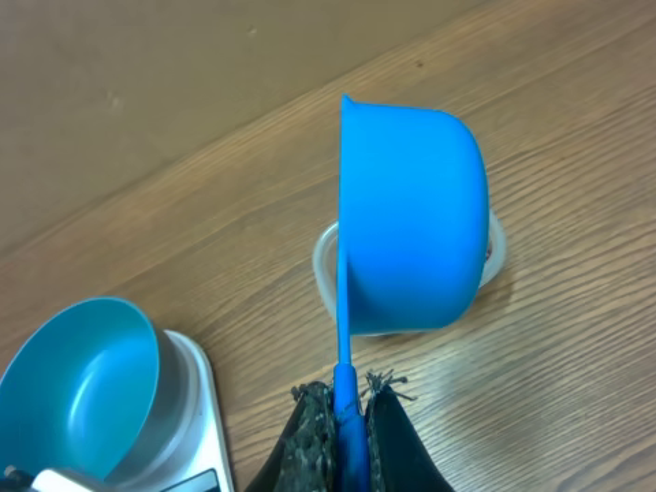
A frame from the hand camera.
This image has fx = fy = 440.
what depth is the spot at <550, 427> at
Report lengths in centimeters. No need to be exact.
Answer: Depth: 34 cm.
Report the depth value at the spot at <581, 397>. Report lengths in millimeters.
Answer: The camera is 342 mm from the spot at <581, 397>.
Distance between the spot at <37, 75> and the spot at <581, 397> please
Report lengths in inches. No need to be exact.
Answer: About 25 in, straight-line.
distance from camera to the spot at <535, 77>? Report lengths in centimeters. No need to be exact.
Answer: 51 cm or so.
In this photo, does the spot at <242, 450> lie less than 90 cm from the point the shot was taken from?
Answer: Yep
